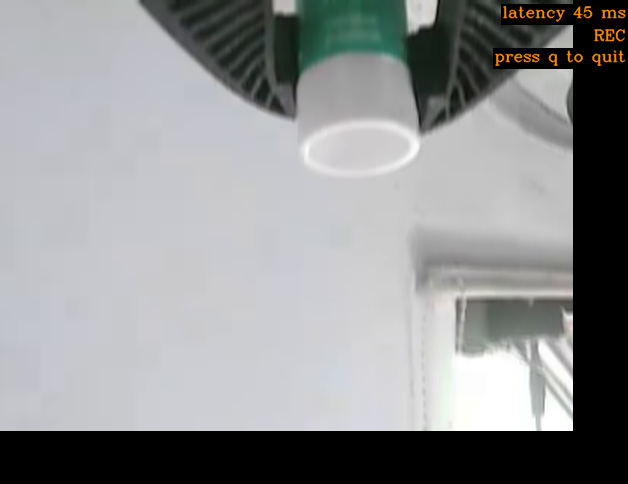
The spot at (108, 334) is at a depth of 55 cm.
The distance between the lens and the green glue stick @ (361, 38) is 12 cm.
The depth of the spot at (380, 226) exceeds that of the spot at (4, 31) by 21 cm.
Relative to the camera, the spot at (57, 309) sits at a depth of 53 cm.
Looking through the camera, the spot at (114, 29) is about 59 cm away.
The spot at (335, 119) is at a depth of 11 cm.
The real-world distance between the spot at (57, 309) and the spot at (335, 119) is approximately 47 cm.
